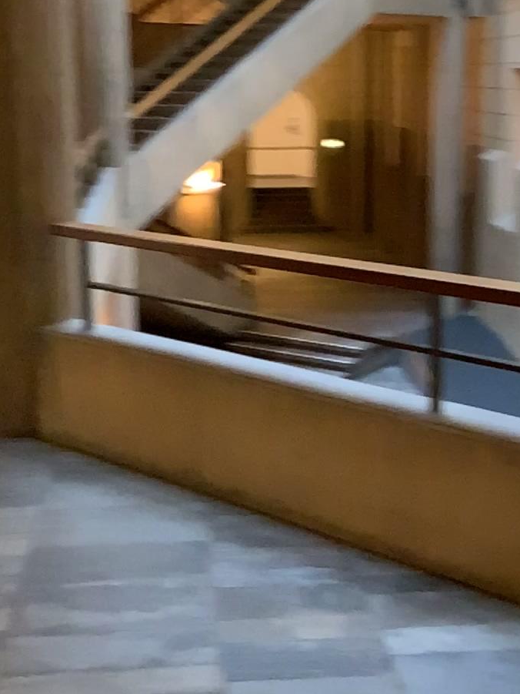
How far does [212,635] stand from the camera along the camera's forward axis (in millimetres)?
3457

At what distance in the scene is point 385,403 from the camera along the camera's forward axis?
3903 mm

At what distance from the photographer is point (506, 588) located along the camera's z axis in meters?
3.69

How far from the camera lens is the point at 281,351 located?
4.52 metres

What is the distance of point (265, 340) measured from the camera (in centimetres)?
462

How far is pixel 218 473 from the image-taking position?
446 cm

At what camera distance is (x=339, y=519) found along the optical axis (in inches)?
161
